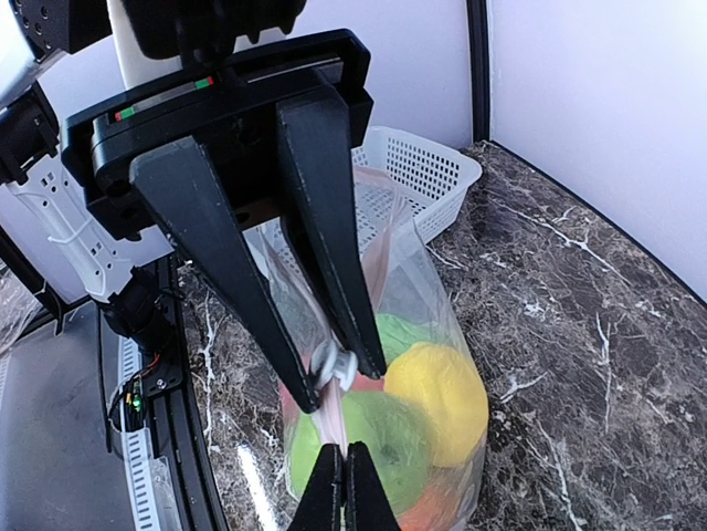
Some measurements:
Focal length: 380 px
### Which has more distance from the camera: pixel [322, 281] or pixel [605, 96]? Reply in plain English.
Pixel [605, 96] is deeper.

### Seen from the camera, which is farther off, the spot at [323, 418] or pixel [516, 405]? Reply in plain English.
Looks like pixel [516, 405].

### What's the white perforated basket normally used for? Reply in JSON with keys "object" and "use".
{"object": "white perforated basket", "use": "holding or storing items"}

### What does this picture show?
A black robot gripper holds the top of a clear plastic bag containing colourful fruit-like items over a dark marbled surface, with a white basket behind.

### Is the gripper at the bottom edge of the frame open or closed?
It looks closed, with its two black fingertips together.

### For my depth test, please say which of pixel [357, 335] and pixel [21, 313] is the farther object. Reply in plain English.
My answer is pixel [21, 313].

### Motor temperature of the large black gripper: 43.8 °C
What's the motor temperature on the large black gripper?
The large black gripper's motor temperature is 43.8 °C.

